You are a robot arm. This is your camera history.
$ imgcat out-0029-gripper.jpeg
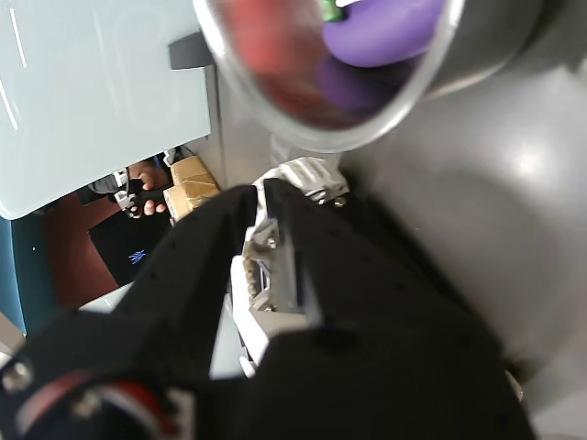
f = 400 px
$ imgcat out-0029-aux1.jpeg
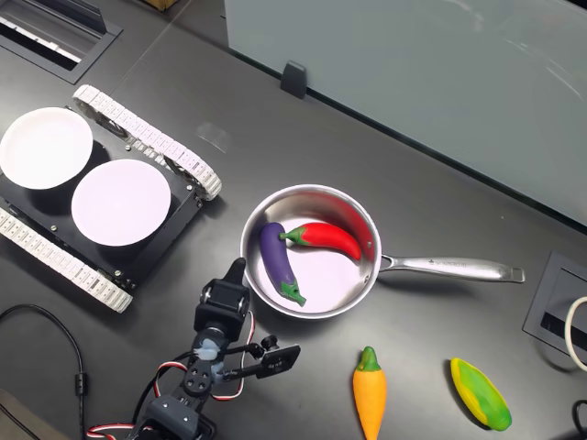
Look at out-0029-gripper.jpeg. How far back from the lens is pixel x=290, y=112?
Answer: Around 0.206 m.
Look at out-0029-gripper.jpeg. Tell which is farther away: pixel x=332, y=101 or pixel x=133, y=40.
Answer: That would be pixel x=133, y=40.
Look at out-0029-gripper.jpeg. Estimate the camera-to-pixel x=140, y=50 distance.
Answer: Approximately 0.432 m.
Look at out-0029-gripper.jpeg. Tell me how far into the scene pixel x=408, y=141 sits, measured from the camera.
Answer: Approximately 0.264 m.
